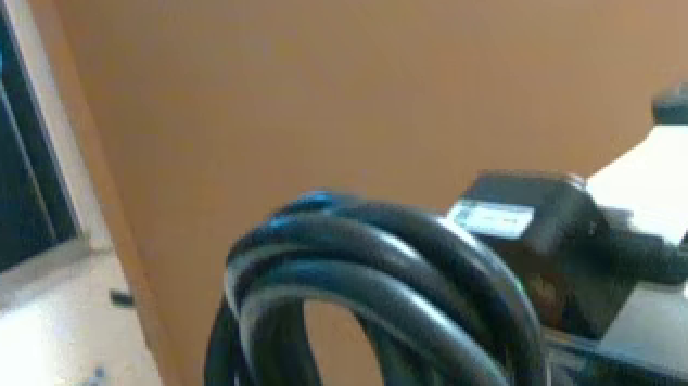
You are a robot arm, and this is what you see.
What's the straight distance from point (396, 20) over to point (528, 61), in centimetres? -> roughly 16.0 cm
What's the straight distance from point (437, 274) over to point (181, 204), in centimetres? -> roughly 90.0 cm
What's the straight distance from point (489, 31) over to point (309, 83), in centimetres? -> roughly 22.5 cm
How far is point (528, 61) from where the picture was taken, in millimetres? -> Looks like 787 mm.
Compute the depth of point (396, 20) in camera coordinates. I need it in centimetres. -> Maybe 82.0 cm.
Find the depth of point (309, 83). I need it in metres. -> The camera is 0.869 m from point (309, 83).
